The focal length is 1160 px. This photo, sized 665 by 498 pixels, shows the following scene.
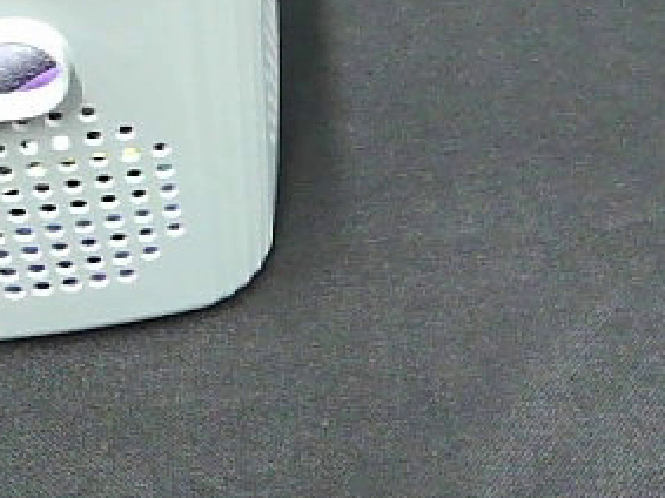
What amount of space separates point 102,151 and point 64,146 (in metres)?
0.012

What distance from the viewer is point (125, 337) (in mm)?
435

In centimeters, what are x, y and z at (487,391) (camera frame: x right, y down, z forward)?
(5.6, 5.1, 41.6)

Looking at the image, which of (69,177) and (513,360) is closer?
(69,177)

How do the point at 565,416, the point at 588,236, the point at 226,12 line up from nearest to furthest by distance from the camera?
1. the point at 226,12
2. the point at 565,416
3. the point at 588,236

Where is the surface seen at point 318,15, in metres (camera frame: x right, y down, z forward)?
(-0.007, -0.113, 0.562)

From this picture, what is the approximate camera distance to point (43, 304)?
41.5cm

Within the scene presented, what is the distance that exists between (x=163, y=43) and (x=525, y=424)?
183 millimetres

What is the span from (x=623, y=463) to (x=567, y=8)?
0.252 m

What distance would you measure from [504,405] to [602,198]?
113 mm

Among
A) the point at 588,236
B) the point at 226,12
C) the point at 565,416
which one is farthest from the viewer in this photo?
the point at 588,236

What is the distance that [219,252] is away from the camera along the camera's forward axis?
0.417 metres

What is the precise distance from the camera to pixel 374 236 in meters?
0.467

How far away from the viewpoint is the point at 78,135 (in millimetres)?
353

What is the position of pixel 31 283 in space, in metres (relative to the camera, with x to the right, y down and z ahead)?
(-0.105, 0.012, 0.405)

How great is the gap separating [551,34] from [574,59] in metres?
0.021

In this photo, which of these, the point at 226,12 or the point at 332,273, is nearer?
the point at 226,12

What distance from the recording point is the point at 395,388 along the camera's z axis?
0.417 meters

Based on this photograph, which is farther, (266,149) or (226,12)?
(266,149)

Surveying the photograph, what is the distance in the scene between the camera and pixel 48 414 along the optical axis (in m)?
0.414

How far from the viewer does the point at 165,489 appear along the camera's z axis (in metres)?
0.392

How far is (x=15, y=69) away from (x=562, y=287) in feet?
0.714

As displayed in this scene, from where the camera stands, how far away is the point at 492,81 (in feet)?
1.732
